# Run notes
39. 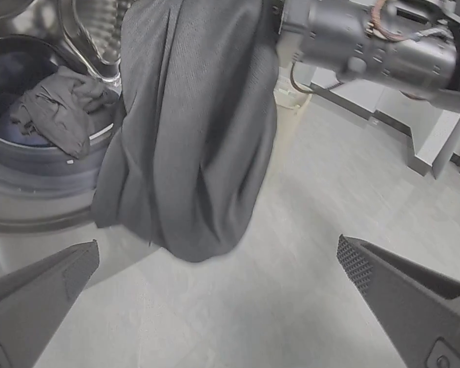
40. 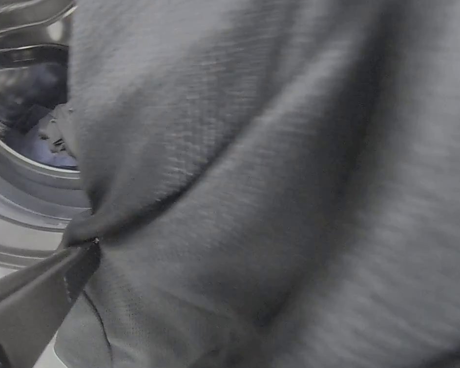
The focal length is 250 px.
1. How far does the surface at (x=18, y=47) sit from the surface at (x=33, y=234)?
0.314 m.
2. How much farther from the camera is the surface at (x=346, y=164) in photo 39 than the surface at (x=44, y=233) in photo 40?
1.104 m.
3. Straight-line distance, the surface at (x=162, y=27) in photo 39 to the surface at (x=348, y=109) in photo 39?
2.571 m.
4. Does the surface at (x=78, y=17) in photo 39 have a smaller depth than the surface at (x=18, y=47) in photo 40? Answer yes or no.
No.
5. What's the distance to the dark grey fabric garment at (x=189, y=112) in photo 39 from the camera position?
0.164 m.
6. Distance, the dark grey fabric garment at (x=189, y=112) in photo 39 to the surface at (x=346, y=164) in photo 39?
1.335 m.
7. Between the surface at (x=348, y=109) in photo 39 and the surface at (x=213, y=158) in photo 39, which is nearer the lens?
The surface at (x=213, y=158) in photo 39.
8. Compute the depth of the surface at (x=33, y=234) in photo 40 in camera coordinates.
0.214 m.
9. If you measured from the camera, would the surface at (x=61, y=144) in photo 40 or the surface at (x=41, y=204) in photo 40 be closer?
The surface at (x=41, y=204) in photo 40.
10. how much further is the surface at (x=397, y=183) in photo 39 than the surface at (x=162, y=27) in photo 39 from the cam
1.205 m.
